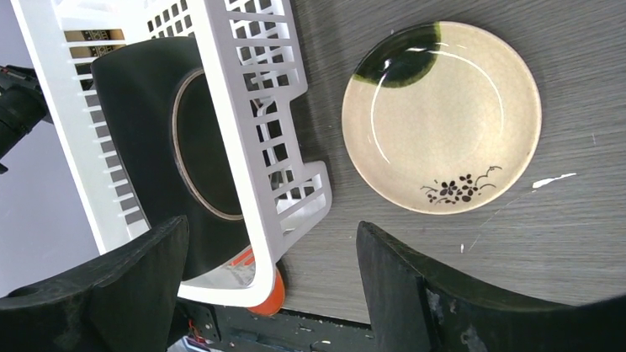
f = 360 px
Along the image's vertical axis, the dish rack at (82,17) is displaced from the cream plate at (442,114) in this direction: up.
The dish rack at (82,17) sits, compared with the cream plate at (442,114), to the left in the photo.
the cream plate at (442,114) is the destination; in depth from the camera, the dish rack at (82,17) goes closer
